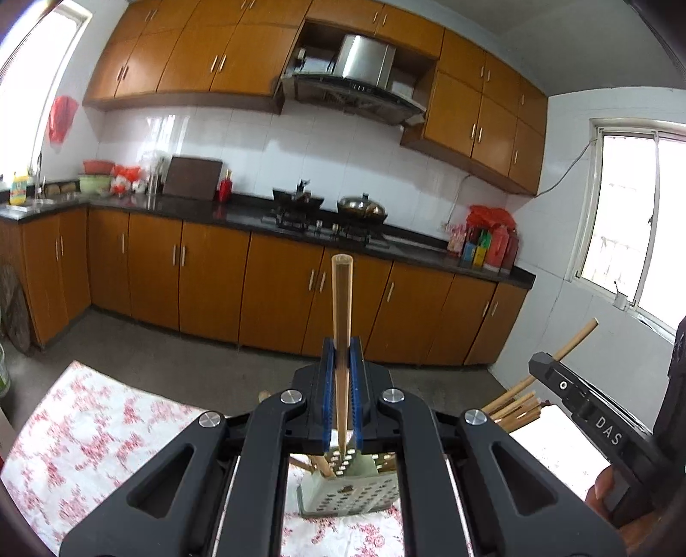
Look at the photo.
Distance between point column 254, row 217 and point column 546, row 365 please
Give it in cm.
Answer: Roughly 147.5 centimetres.
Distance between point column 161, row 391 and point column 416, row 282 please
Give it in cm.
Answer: Roughly 148.8 centimetres.
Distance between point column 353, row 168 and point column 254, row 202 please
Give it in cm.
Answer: Roughly 73.6 centimetres.
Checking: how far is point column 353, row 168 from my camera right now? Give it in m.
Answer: Close to 1.762 metres.
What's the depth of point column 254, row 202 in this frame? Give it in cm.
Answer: The camera is 170.9 centimetres from point column 254, row 202.
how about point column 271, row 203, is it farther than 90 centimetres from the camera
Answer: yes
